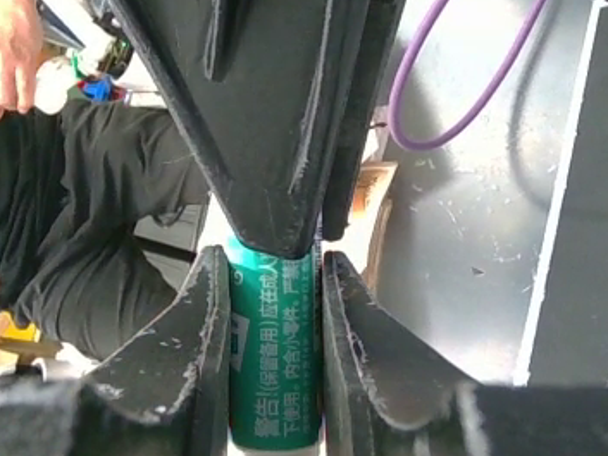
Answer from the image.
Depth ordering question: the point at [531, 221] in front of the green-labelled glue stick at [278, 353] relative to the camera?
no
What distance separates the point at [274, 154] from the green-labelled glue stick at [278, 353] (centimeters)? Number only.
3.8
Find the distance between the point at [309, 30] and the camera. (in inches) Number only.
4.5
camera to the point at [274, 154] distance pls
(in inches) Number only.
4.7
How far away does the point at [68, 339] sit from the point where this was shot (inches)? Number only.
39.1
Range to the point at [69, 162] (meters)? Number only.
1.004
